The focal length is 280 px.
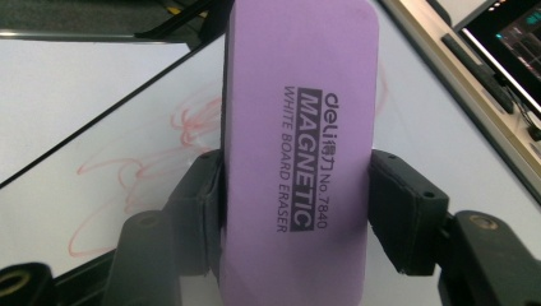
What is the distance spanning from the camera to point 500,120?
115.8 centimetres

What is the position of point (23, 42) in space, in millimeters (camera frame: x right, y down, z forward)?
(-262, -117, 293)

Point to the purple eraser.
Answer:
(296, 147)

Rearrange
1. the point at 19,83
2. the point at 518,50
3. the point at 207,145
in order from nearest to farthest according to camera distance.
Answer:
1. the point at 207,145
2. the point at 19,83
3. the point at 518,50

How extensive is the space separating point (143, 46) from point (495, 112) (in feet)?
4.491

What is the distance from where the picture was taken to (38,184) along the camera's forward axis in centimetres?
16.5

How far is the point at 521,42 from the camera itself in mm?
1318

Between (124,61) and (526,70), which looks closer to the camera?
(124,61)

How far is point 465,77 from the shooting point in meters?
1.150

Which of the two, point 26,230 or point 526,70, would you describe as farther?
point 526,70

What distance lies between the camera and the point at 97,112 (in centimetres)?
29.9

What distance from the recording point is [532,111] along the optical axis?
1.450 meters

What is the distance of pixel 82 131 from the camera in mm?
164

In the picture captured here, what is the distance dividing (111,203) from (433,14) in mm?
1680

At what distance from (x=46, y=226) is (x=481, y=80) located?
5.204ft

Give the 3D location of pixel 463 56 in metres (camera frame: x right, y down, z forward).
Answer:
(0.898, -0.445, 1.276)

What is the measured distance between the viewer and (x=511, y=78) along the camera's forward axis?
1.415 m

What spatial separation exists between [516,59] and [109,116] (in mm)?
1833
